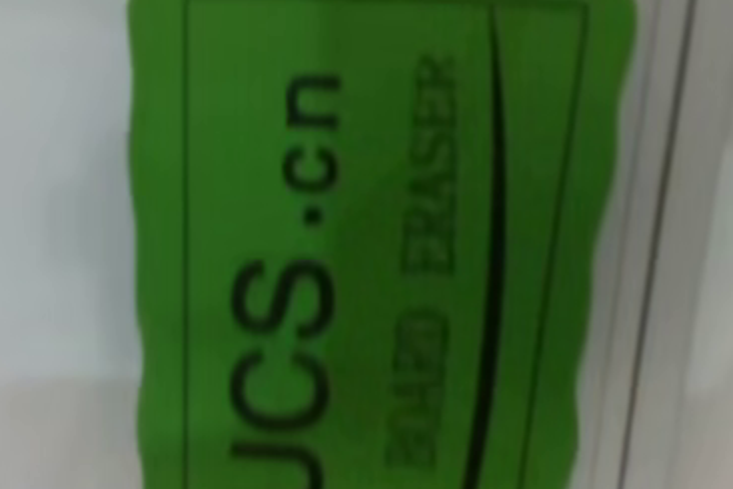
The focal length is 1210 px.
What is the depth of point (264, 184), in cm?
16.4
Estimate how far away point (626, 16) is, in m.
0.16
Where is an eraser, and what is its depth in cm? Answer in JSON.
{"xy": [376, 318], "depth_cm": 17.0}
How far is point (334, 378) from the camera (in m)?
0.17
